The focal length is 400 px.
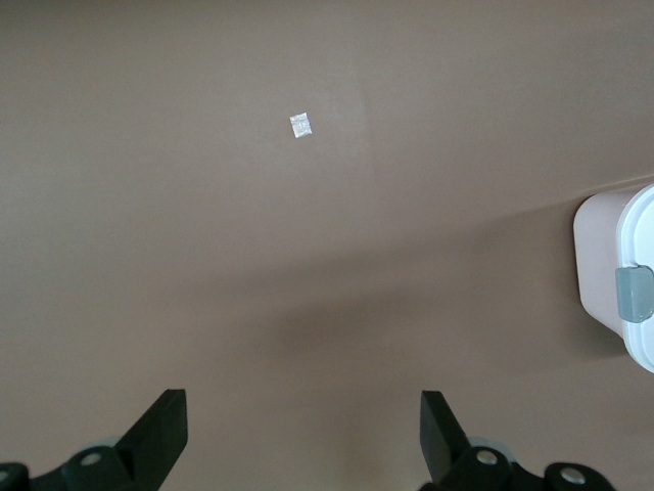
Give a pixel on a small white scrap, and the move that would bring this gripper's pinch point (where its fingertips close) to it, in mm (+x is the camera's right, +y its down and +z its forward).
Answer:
(299, 124), offset (-30, -229, 362)

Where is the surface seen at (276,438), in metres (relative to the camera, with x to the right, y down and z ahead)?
(-0.085, 0.298, 0.625)

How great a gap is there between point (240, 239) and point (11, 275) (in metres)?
0.33

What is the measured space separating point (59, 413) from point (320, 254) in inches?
18.74

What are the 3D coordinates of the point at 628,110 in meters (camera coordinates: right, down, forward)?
(0.397, -0.184, 0.522)

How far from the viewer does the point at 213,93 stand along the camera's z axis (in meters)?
0.51

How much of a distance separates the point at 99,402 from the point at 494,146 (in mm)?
688

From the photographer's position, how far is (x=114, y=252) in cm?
55.0

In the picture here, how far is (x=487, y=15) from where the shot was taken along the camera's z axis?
1.609 ft

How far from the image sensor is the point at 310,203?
0.54 metres

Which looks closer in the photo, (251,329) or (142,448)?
(142,448)

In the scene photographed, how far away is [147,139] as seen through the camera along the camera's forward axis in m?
0.52

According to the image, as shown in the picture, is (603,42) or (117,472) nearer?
(117,472)

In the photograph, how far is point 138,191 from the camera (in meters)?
0.53

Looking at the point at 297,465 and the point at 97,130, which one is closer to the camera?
the point at 97,130

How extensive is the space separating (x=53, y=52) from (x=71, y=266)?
0.28 metres

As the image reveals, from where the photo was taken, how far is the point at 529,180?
541 mm

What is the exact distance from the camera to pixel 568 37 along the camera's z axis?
0.50 metres
